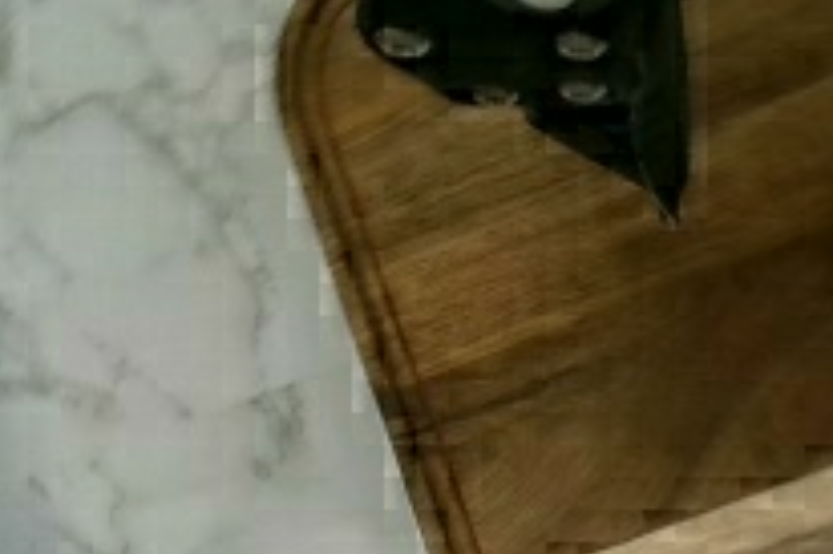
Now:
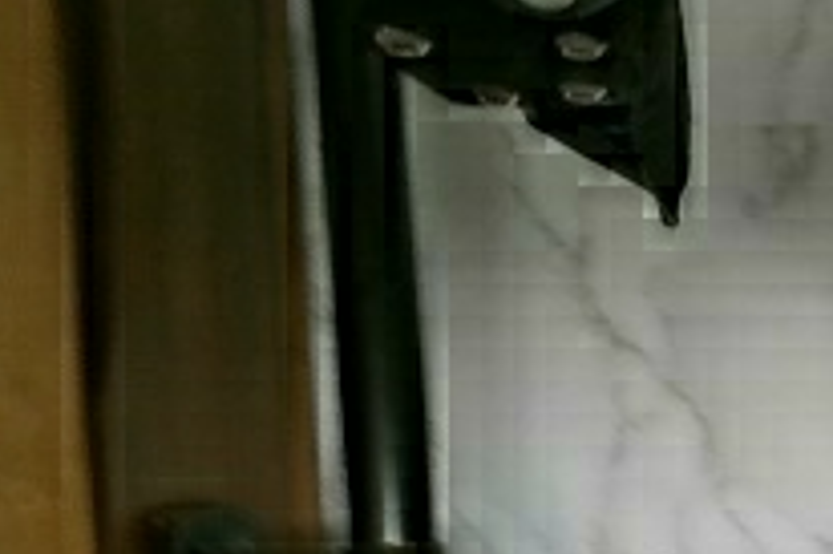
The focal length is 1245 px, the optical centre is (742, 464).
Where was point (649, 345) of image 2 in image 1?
out of view
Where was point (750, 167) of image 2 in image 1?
[249, 437]
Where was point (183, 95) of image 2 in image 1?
out of view
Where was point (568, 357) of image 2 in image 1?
out of view
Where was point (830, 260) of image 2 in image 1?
[340, 492]
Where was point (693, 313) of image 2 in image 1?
out of view
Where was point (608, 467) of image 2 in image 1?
out of view
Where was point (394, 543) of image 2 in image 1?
out of view
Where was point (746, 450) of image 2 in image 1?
out of view
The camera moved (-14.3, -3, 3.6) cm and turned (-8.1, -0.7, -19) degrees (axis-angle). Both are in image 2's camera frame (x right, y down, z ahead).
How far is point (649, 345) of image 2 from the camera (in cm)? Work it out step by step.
Same point in image 1: out of view, so can't triangulate
Depth by eye ≈ 38.3 cm
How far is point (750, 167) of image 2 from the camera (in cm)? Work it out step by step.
Same point in image 1: (249, 437)
Lens distortion: small
Corrected for the turn = (249, 437) rotated by (8.1, 0.7, 19) degrees = (321, 102)
Parallax in x = 321 − 750 = -429 px
Pixels from centre = 321 − 742 = -421 px
Depth = (focal length × move right − pixels from centre × move ahead) / parallax = (1245 × (-14.3) − (-421) × 3.6) / (-429) = (-17803.5 − (-1515.6)) / (-429) = -16287.9 / (-429) = 38.0 cm
